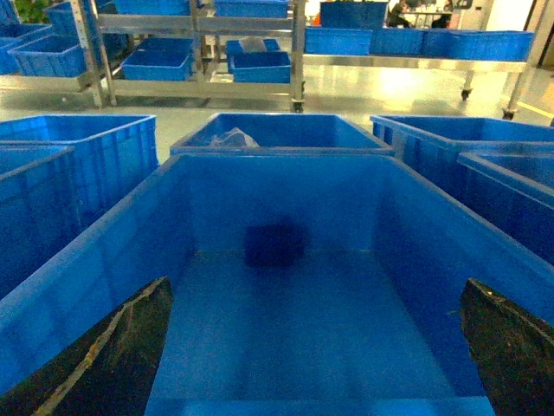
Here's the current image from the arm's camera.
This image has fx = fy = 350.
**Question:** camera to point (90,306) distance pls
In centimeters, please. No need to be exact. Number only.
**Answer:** 25

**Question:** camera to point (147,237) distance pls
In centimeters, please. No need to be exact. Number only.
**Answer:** 36

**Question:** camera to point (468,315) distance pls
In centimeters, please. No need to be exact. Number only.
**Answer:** 10

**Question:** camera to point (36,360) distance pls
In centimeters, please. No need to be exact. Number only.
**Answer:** 19

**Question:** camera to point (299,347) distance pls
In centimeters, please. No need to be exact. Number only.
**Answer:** 38

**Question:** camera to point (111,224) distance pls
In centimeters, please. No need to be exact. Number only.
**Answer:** 28

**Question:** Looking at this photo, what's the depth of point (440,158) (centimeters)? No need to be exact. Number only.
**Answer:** 59

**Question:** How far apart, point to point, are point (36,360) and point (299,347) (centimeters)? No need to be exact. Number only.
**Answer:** 25

